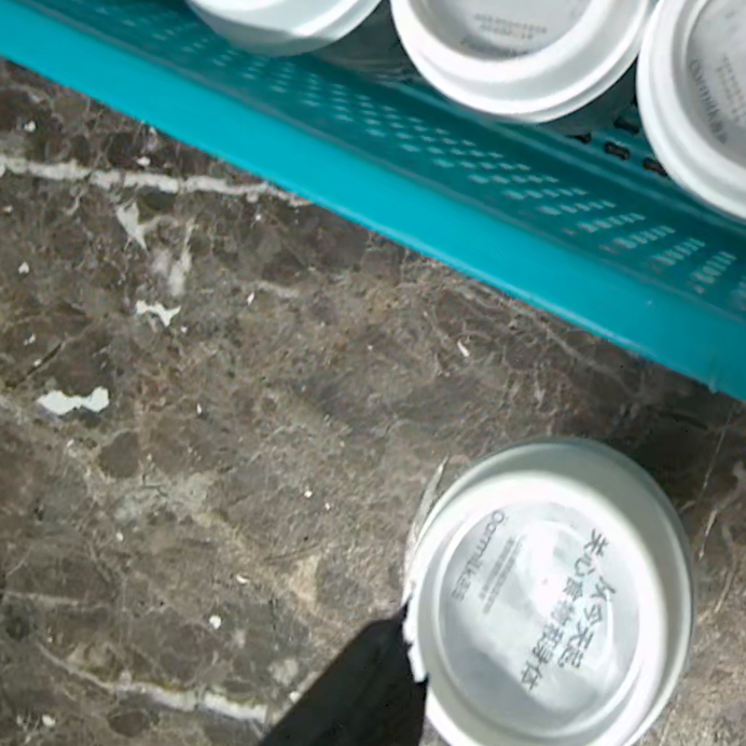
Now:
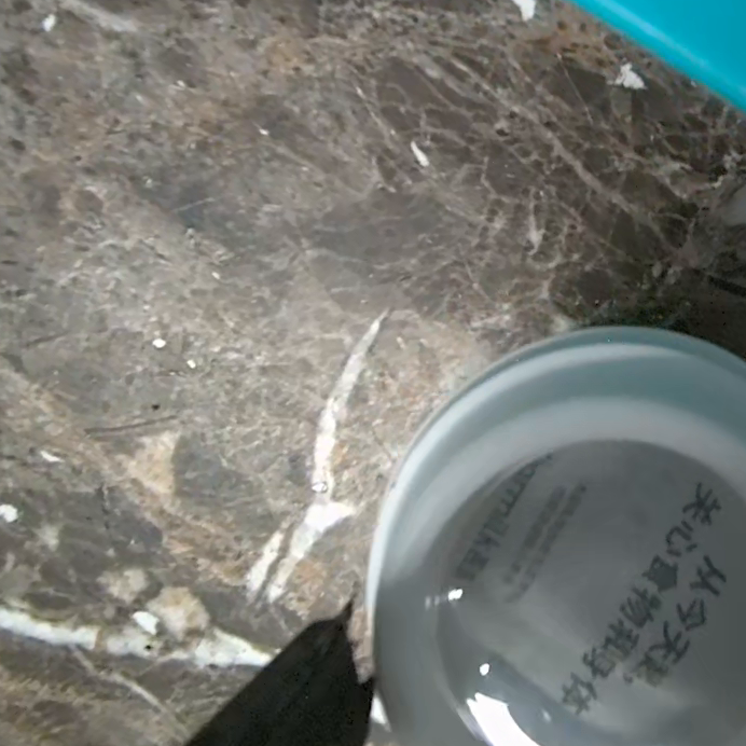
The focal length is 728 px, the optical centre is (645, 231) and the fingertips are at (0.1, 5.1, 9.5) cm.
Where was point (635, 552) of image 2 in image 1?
[557, 575]
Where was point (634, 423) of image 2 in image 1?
[547, 490]
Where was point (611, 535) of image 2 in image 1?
[542, 565]
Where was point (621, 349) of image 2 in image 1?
[546, 443]
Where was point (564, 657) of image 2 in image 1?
[520, 649]
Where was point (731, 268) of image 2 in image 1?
[674, 403]
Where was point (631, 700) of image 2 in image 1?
[562, 676]
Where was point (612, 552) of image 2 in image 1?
[544, 576]
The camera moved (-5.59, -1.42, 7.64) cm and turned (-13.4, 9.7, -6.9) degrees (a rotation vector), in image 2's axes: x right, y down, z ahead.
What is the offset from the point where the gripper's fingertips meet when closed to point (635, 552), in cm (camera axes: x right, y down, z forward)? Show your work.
Same point in image 1: (557, 575)
Lens distortion: small
Without the rotation = (557, 575) rotated by (13.4, -9.7, 6.9) degrees = (410, 374)
Disparity in x = 410 - 635 = -225 px
Pixels from centre = 410 - 645 = -235 px
Depth = (focal length * move right - pixels from centre * move ahead) / disparity = (728 * (-5.59) - (-235) * 7.64) / (-225) = (-4069.52 - (-1795.4)) / (-225) = -2274.12 / (-225) = 10.1 cm
Right of the camera ~ -0.1 cm
Down from the camera ~ 4.1 cm
From the fingertips = (right, down, depth) - fingertips = (-0.1, 4.1, 10.1) - (0.1, 5.1, 9.5) = (-0.2, -1.0, 0.6) cm
Between the fingers? maybe
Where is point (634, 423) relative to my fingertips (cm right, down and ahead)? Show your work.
Same point in image 1: (547, 490)
Lens distortion: small
Without the rotation = (547, 490) rotated by (13.4, -9.7, 6.9) degrees = (405, 296)
Disparity in x = 405 - 634 = -229 px
Pixels from centre = 405 - 645 = -240 px
Depth = (focal length * move right - pixels from centre * move ahead) / disparity = (728 * (-5.59) - (-240) * 7.64) / (-229) = (-4069.52 - (-1833.6)) / (-229) = -2235.92 / (-229) = 9.8 cm
Right of the camera ~ -0.1 cm
Down from the camera ~ 2.4 cm
From the fingertips = (right, down, depth) - fingertips = (-0.1, 2.4, 9.8) - (0.1, 5.1, 9.5) = (-0.2, -2.7, 0.3) cm
Between the fingers? no
